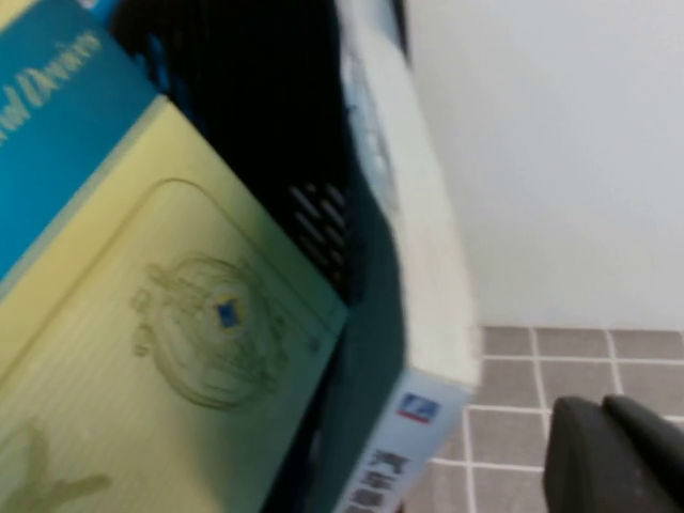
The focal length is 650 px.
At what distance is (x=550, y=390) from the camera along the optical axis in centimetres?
42.1

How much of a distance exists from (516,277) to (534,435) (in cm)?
10.0

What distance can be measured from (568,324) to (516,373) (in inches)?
2.19

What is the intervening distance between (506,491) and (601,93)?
8.86 inches

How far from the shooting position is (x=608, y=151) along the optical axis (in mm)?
353

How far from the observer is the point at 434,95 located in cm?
34.1

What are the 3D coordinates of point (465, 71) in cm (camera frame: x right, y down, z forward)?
(6.3, -10.1, 32.9)

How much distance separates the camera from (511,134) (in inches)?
13.86

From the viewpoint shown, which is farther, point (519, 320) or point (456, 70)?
point (519, 320)

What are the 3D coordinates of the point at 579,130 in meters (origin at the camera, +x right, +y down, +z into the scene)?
(0.127, -0.074, 0.346)

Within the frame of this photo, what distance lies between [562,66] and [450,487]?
0.239 meters

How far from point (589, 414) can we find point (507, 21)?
0.252m

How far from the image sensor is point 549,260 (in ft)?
1.358

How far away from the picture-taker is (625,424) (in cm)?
10.2

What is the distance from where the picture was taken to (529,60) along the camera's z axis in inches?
12.68

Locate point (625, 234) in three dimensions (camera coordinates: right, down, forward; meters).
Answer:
(0.172, -0.022, 0.394)

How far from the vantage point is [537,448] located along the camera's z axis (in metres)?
0.395

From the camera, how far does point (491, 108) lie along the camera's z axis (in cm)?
34.3

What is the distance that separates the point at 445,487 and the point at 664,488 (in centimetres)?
31.3
